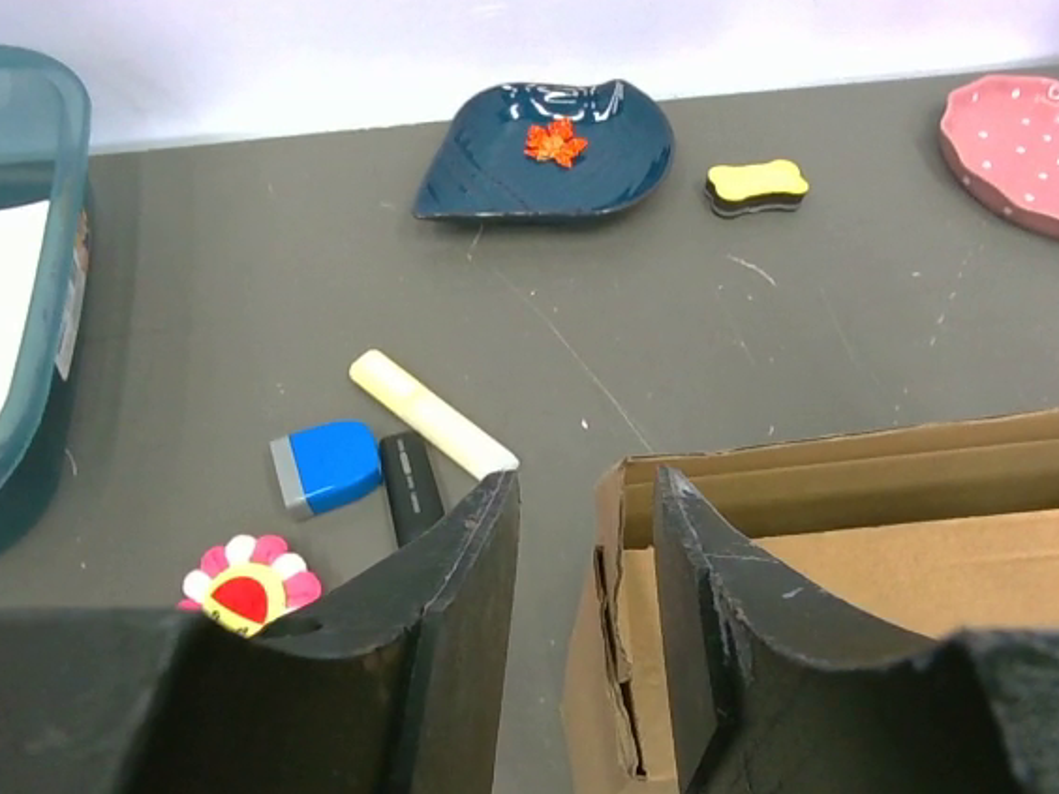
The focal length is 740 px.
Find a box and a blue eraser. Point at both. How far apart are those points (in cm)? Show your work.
Box: pixel (1026, 519), depth ≈ 21.6 cm
Blue eraser: pixel (329, 466), depth ≈ 38.8 cm
Gap across the image ≈ 26.5 cm
Depth gap = 38.8 - 21.6 = 17.2 cm
Distance = sqrt(gap across the image^2 + depth gap^2) = sqrt(26.5^2 + 17.2^2) = 31.6 cm
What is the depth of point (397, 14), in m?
0.538
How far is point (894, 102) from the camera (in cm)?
64.9
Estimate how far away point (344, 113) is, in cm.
58.2
